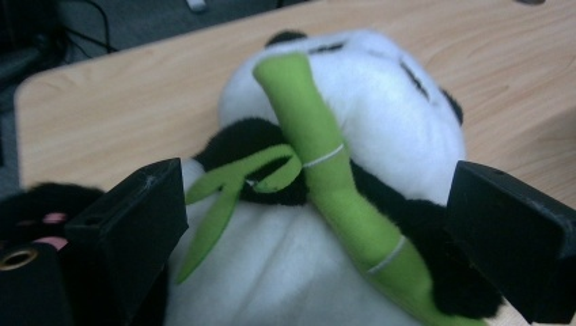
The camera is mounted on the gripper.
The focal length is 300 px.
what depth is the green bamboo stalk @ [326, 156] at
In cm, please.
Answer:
Around 11.4 centimeters.
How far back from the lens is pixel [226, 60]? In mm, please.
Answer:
Around 285 millimeters.
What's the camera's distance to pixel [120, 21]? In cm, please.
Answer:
Around 127.2 centimeters.
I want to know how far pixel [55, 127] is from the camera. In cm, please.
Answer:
Around 24.2 centimeters.
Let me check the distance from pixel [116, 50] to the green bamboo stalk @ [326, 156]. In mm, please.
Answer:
Around 1358 millimeters.
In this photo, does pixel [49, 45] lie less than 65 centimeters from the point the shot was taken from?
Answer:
No.
